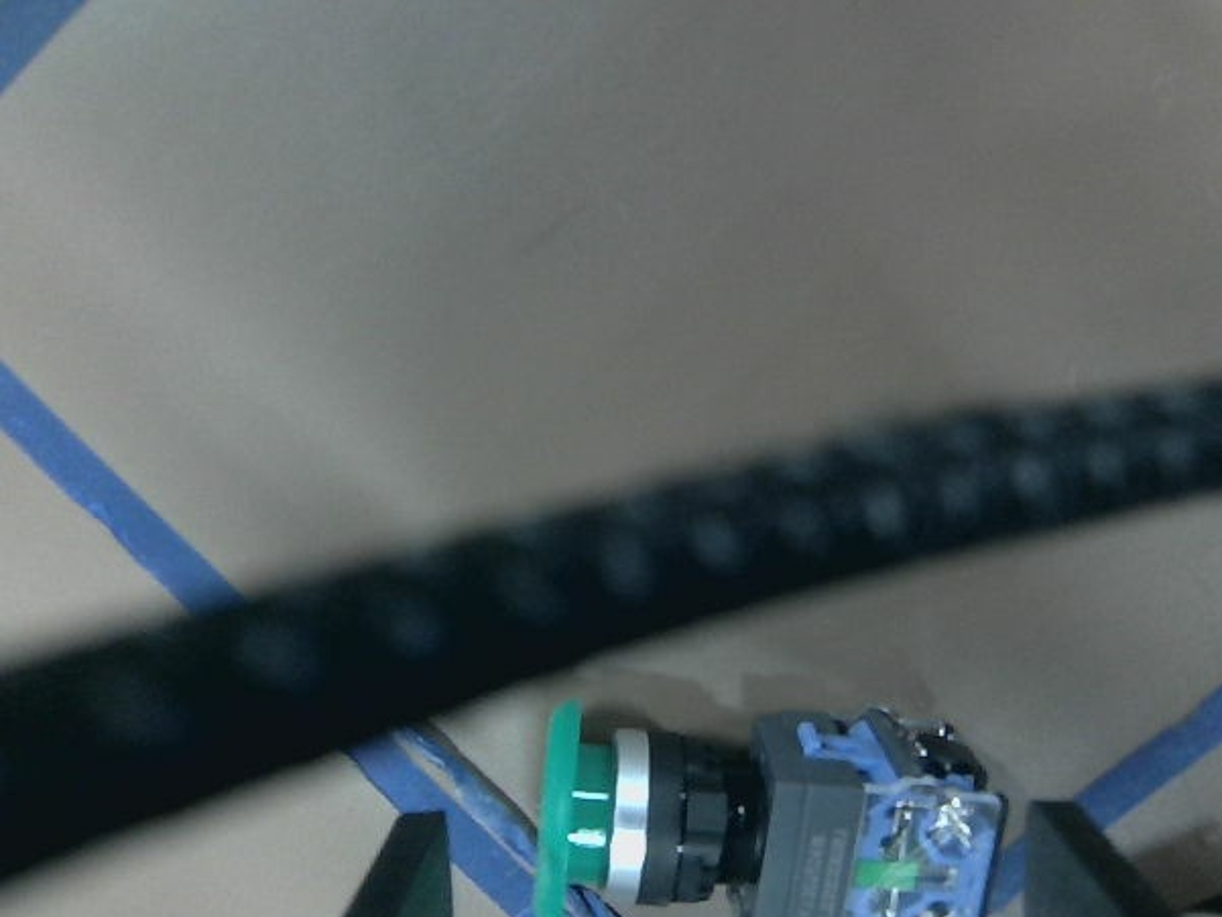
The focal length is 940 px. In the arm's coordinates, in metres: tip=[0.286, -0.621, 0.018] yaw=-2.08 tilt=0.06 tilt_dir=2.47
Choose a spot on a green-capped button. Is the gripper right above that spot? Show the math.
Green-capped button: at (761, 854)
Spot straight below the gripper: (728, 819)
Error right in the picture ≈ 0.006 m
Error up in the picture ≈ -0.006 m
Picture right, in the arm's axes = (cos(yaw), sin(yaw)) = (cos(-2.08), sin(-2.08)) = (-0.487, -0.873)
Picture up, in the arm's axes = (-sin(yaw), cos(yaw)) = (0.873, -0.487)
Move = error right · picture right + error up · picture up = 0.006 · (-0.487, -0.873) + (-0.006) · (0.873, -0.487) = (-0.008, -0.002) m
Goal = tip + move = (0.286, -0.621) + (-0.008, -0.002) = (0.278, -0.623) m
Length of the move = √((-0.008)² + (-0.002)²) = 0.008 m
Lined up (within 0.02 m)? 0.008 < 0.02, so yes
